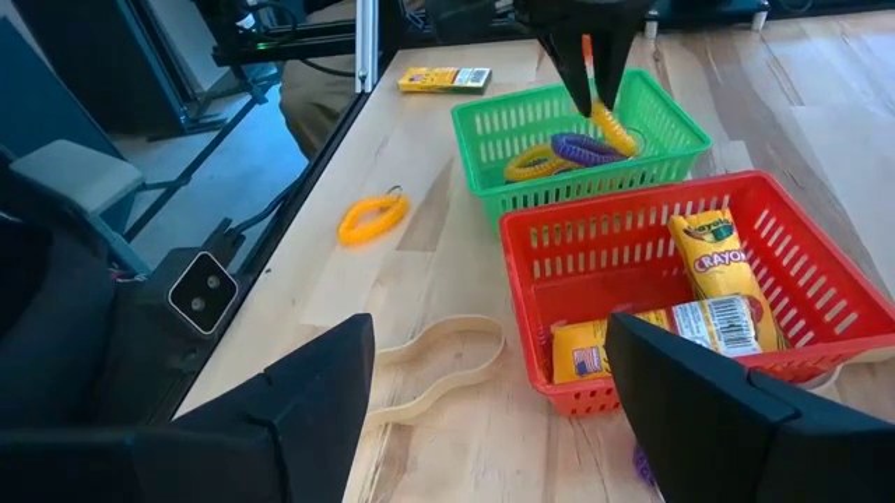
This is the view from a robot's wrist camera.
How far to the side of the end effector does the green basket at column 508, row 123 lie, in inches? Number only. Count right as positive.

+1.2

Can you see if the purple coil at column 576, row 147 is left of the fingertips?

no

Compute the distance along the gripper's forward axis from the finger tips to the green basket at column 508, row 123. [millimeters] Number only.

280

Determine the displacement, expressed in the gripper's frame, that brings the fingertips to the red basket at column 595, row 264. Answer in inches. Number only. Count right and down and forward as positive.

+3.0, +2.1, +6.6

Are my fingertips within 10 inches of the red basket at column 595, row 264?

yes

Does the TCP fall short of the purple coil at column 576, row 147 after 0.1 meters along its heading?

yes

